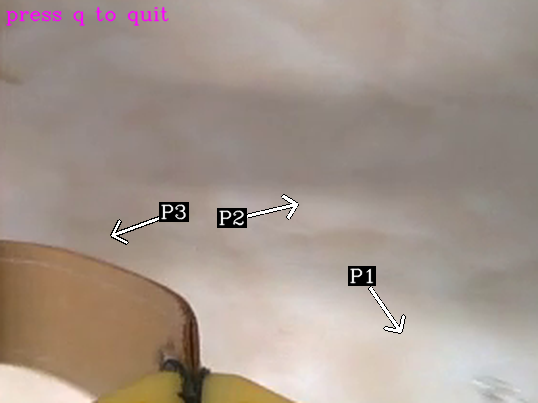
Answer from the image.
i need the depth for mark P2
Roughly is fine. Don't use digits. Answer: Eighteen centimetres.
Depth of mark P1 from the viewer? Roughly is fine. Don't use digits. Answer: Seventeen centimetres.
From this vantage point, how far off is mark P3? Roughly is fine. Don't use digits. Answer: Eighteen centimetres.
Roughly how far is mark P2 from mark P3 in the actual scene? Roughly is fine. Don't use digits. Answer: Five centimetres.
